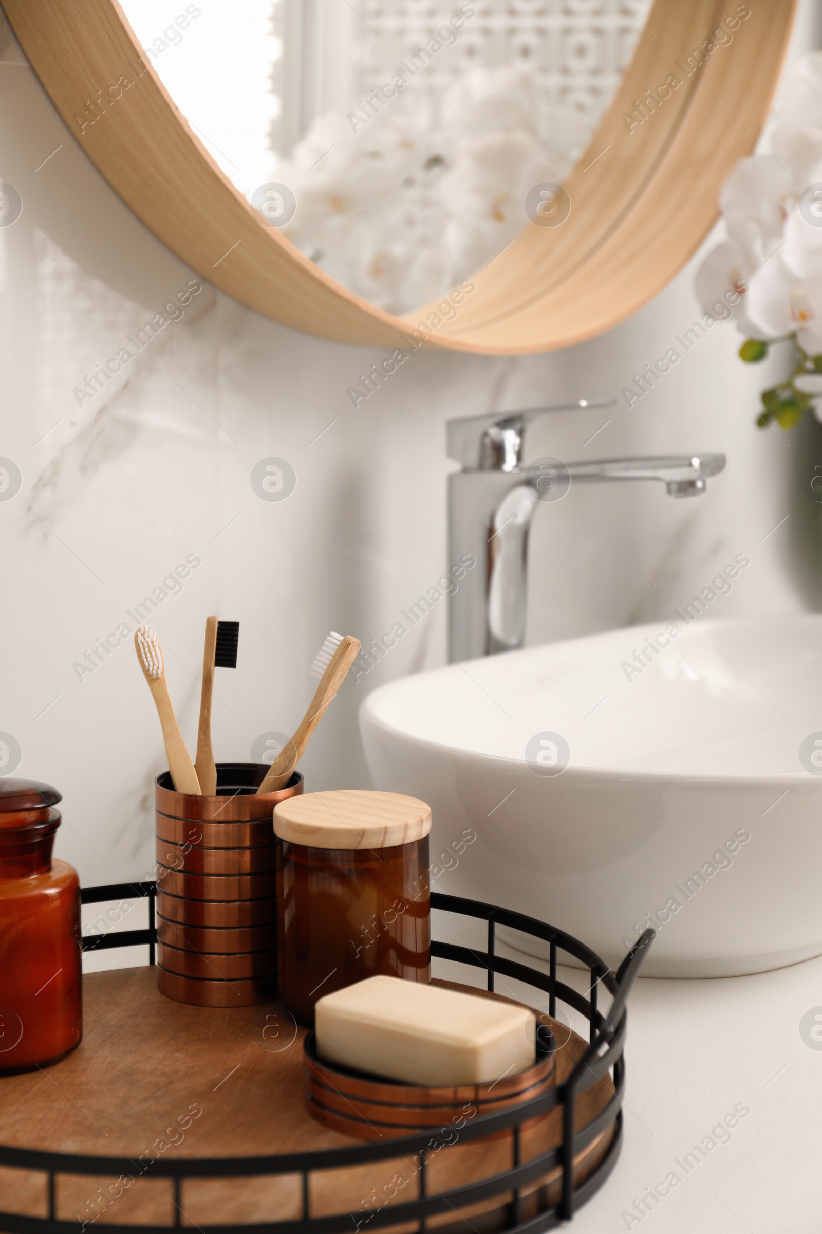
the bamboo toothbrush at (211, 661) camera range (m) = 0.734
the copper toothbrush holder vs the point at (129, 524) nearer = copper toothbrush holder
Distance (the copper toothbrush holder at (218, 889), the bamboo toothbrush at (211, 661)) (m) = 0.108
